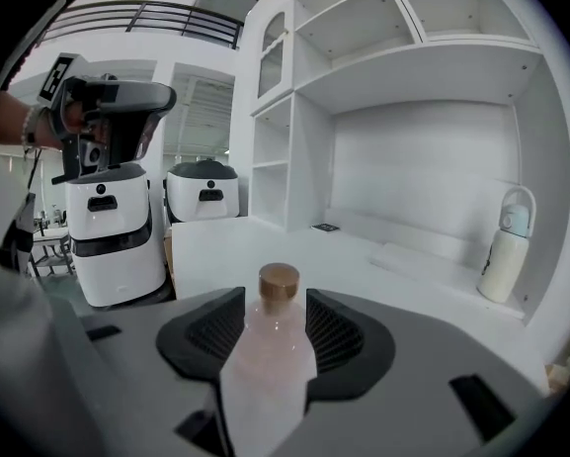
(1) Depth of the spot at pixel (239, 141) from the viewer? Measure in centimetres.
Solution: The depth is 129.8 cm.
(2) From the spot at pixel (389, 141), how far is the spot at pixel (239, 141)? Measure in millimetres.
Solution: Estimated: 1314 mm.
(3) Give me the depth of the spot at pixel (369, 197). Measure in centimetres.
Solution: Depth: 52.4 cm.
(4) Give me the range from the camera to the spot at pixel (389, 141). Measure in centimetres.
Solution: Somewhere near 42.8 cm.
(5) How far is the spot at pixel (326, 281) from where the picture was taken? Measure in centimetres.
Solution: The depth is 27.6 cm.
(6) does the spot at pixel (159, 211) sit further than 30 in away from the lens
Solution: yes
